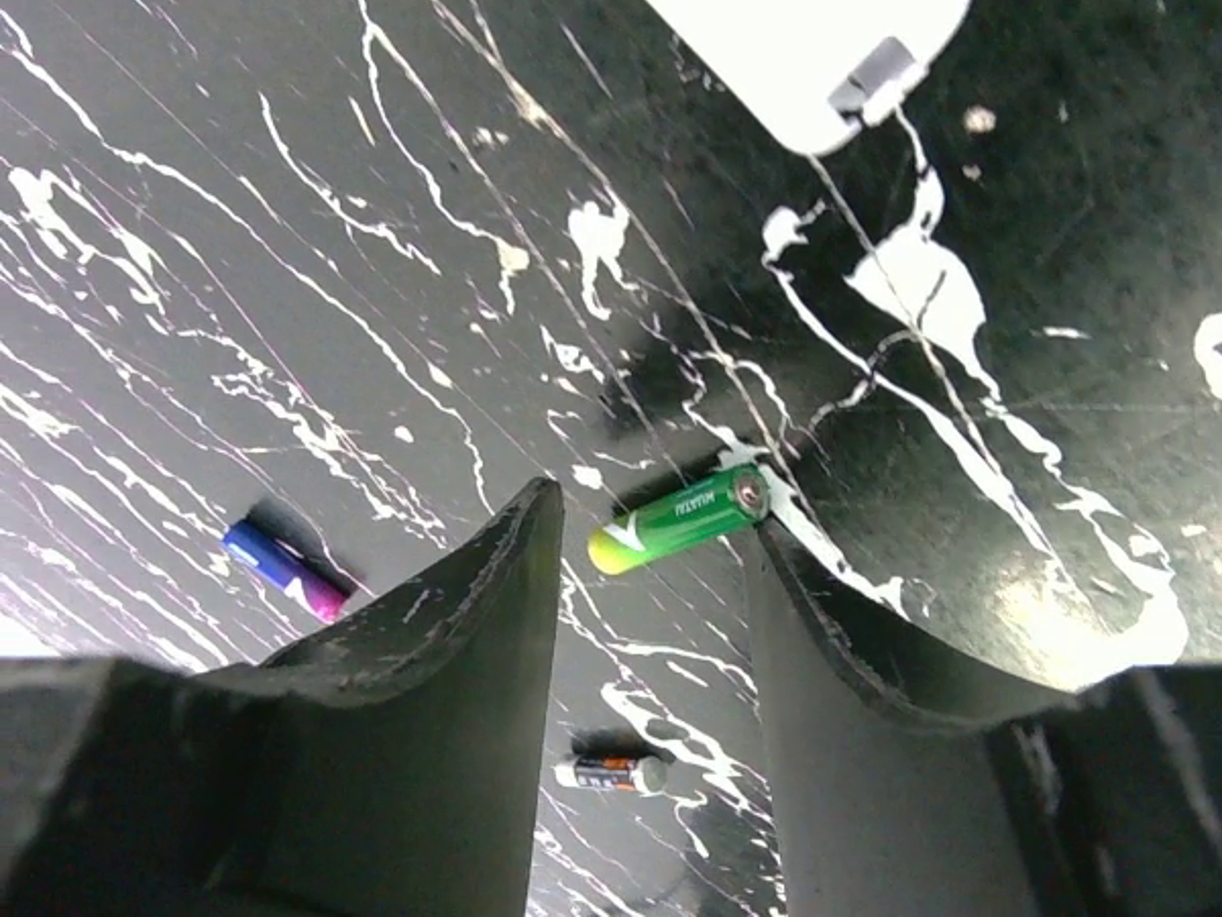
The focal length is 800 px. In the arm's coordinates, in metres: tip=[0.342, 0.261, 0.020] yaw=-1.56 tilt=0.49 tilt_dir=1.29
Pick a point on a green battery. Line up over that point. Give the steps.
Green battery: pixel (677, 520)
Spot straight below the gripper: (660, 525)
Gap right in the image: about 0.003 m
Gap up in the image: about 0.003 m
Image right, in the arm's axes = (cos(yaw), sin(yaw)) = (cos(-1.56), sin(-1.56)) = (0.011, -1.000)
Image up, in the arm's axes = (-sin(yaw), cos(yaw)) = (1.000, 0.011)
Move = gap right * image right + gap up * image up = 0.003 * (0.011, -1.000) + 0.003 * (1.000, 0.011) = (0.003, -0.003) m
Goal = tip + move = (0.342, 0.261) + (0.003, -0.003) = (0.345, 0.258) m
Length of the move = sqrt(0.003^2 + (-0.003)^2) = 0.004 m
Already lined up (within 0.02 m)? 0.004 < 0.02, so yes
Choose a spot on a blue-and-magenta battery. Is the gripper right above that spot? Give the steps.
Blue-and-magenta battery: pixel (288, 569)
Spot straight below the gripper: (660, 525)
Gap right in the image: about -0.133 m
Gap up in the image: about -0.085 m
Image right, in the arm's axes = (cos(yaw), sin(yaw)) = (cos(-1.56), sin(-1.56)) = (0.011, -1.000)
Image up, in the arm's axes = (-sin(yaw), cos(yaw)) = (1.000, 0.011)
Move = gap right * image right + gap up * image up = -0.133 * (0.011, -1.000) + (-0.085) * (1.000, 0.011) = (-0.086, 0.132) m
Goal = tip + move = (0.342, 0.261) + (-0.086, 0.132) = (0.256, 0.393) m
Length of the move = sqrt((-0.086)^2 + 0.132^2) = 0.158 m
Lined up (within 0.02 m)? 0.158 >= 0.02, so no
